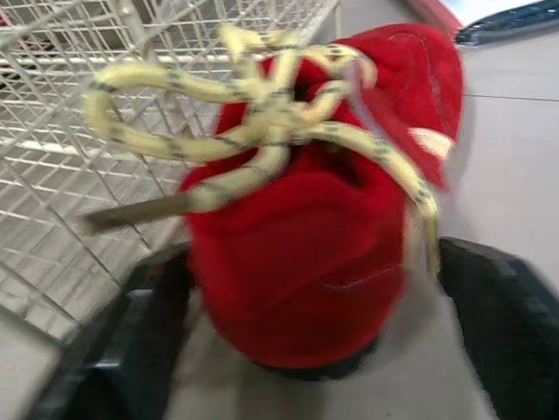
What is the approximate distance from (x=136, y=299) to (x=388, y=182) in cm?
5.6

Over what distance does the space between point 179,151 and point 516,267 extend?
7.2cm

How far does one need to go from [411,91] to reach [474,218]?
51mm

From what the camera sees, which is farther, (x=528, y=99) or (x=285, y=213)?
(x=528, y=99)

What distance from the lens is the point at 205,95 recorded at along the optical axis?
0.236 ft

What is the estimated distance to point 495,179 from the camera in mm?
137

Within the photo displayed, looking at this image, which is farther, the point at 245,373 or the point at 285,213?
the point at 245,373

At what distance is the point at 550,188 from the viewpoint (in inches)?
5.09

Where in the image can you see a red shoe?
[304, 231]

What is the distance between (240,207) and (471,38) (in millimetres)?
200

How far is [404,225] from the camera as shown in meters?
0.078

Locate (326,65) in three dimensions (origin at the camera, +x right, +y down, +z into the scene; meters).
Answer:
(0.012, -0.037, 0.092)

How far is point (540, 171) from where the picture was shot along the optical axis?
135 millimetres

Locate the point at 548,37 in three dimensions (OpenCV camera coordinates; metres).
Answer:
(0.148, -0.095, 0.196)

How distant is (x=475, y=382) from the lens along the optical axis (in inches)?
3.61

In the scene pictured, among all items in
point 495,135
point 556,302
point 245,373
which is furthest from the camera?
point 495,135

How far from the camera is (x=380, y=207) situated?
0.071 meters

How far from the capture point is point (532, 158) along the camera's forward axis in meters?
0.140
